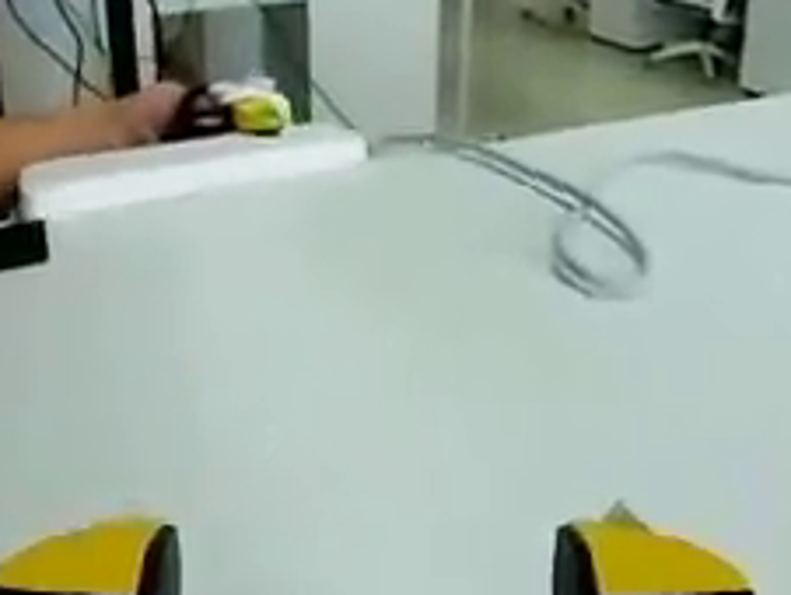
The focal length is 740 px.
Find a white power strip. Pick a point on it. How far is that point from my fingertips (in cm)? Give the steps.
Where the fingertips would meet: pixel (426, 497), depth ≈ 12.8 cm
White power strip: pixel (68, 187), depth ≈ 41.5 cm
Ahead = object depth − fingertip depth = 41.5 − 12.8 = 28.7 cm
Right of the fingertips ≈ -18.8 cm
Down from the fingertips ≈ -6.1 cm
Distance = √(ahead² + right² + down²) = √(28.7² + (-18.8)² + (-6.1)²) = 34.8 cm
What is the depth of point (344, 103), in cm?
200.7
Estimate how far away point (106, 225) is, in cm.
40.1
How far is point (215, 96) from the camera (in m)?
0.56
